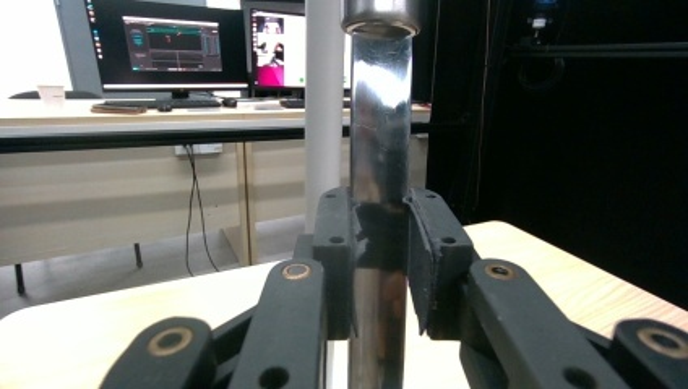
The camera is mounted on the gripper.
[request] Tell me the distance from the viewpoint to the long pale desk @ (x=120, y=119).
A. 0.53 metres B. 1.12 metres
[reply] B.
[request] Which one is closer up, the spot at (x=106, y=21) or the spot at (x=393, y=164)?
A. the spot at (x=393, y=164) B. the spot at (x=106, y=21)
[reply] A.
[request] How distant is the long pale desk @ (x=120, y=119) from the spot at (x=429, y=159)?
A. 2.02 metres B. 1.10 metres C. 0.33 metres D. 0.60 metres
[reply] B.
[request] Compared with the spot at (x=427, y=365), is the spot at (x=445, y=183) farther from the camera?
A. No B. Yes
[reply] B.
[request] The spot at (x=429, y=159) closer than 0.6 metres to the lens?
A. Yes B. No
[reply] B.
[request] Which is at less depth: the spot at (x=101, y=373) or the spot at (x=651, y=193)?
A. the spot at (x=101, y=373) B. the spot at (x=651, y=193)
[reply] A.
[request] how far is it the spot at (x=445, y=183) to the spot at (x=427, y=365)
A. 0.70 metres B. 1.21 metres C. 0.24 metres D. 0.41 metres
[reply] B.
